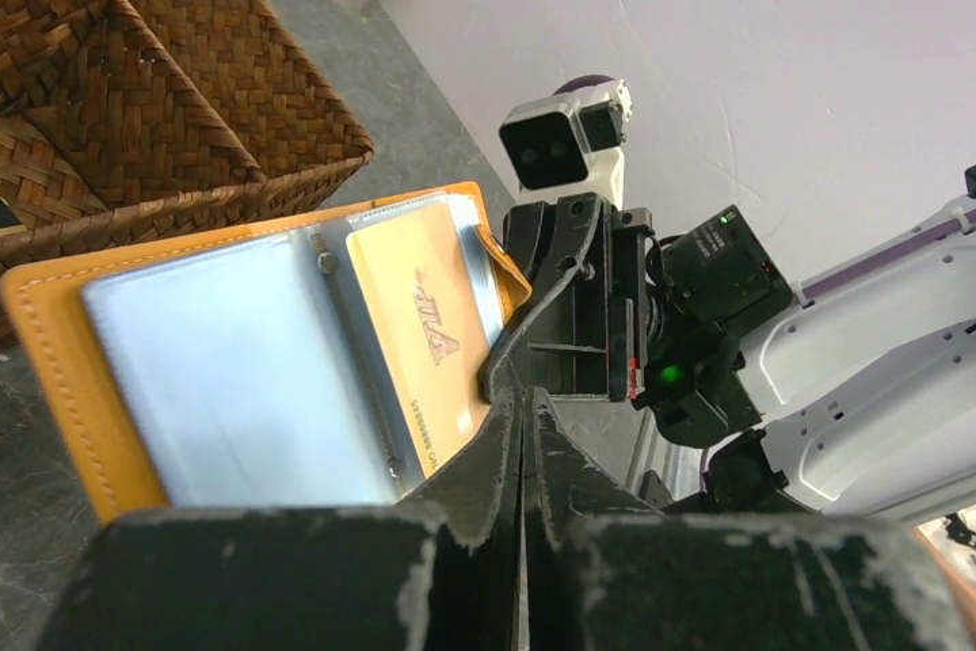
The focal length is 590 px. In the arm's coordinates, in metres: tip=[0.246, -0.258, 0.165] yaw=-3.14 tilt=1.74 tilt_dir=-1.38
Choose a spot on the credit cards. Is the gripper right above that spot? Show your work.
Credit cards: pixel (422, 339)
Where the gripper would land: (196, 615)
Gap right in the picture ≈ -0.012 m, after correcting for the viewing angle (in raw pixels, the point is right of the landing spot)
Gap up in the picture ≈ 0.042 m
Picture right, in the arm's axes = (cos(yaw), sin(yaw)) = (cos(-3.14), sin(-3.14)) = (-1.000, -0.002)
Picture up, in the arm's axes = (-sin(yaw), cos(yaw)) = (0.002, -1.000)
Move = gap right × picture right + gap up × picture up = -0.012 × (-1.000, -0.002) + 0.042 × (0.002, -1.000) = (0.012, -0.042) m
Goal = tip + move = (0.246, -0.258) + (0.012, -0.042) = (0.258, -0.300) m
Distance to move = √(0.012² + (-0.042)²) = 0.044 m
Lined up (within 0.02 m)? 0.044 ≥ 0.02, so no
